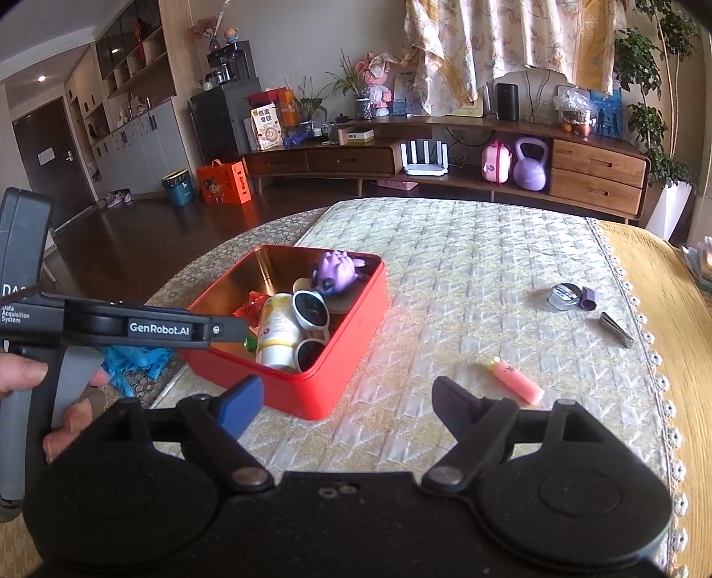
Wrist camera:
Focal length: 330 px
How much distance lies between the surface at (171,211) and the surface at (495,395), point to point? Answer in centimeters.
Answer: 296.2 cm
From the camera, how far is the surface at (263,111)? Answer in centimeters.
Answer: Depth: 197.2 cm.
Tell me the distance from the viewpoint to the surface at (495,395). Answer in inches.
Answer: The camera is 10.7 in from the surface at (495,395).
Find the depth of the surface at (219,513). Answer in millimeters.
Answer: Maybe 45 mm.
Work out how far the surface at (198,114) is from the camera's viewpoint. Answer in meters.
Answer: The camera is 2.104 m from the surface at (198,114).
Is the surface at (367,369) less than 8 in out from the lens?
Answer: no
